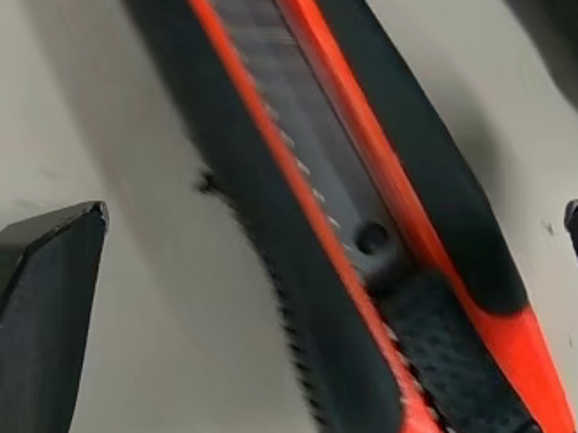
> What distance is point (494, 252) from the camera at?
Roughly 10.5 centimeters
> How far does the camera sit from point (466, 97)?
Roughly 11.4 centimeters
> For this image, determine the depth of point (302, 182).
Roughly 9.9 centimeters
> Depth of point (104, 37) from the viewer?
Roughly 10.3 centimeters
> Give me the range from the camera to point (377, 83).
Roughly 10.2 centimeters
> How far does point (302, 182) sit from point (104, 37)?
Roughly 3.7 centimeters
